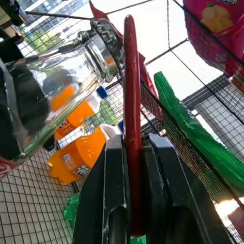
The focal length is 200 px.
[request] Is it the case that the point at (x=50, y=196) lies farther from the camera than the opener @ (x=132, y=101)?
[reply] Yes.
[request] Check whether the point at (x=208, y=47) lies at a greater depth than the point at (x=129, y=41).
[reply] Yes.
[request] Compare the depth of the point at (x=230, y=41) and the point at (x=161, y=231). Which is farther?
[reply] The point at (x=230, y=41) sits farther back.
[request] Which one is more in the foreground, the point at (x=90, y=68) or the point at (x=198, y=47)?
[reply] Pretty sure it's the point at (x=90, y=68).
[request] I need the actual distance from the point at (x=230, y=41) to the opener @ (x=132, y=101), not the on-screen one.
[reply] Estimated: 29.6 centimeters.
